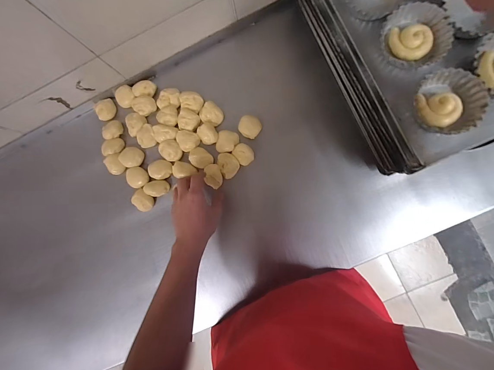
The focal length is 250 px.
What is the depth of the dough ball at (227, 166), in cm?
56.1
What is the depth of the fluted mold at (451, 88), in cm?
37.1
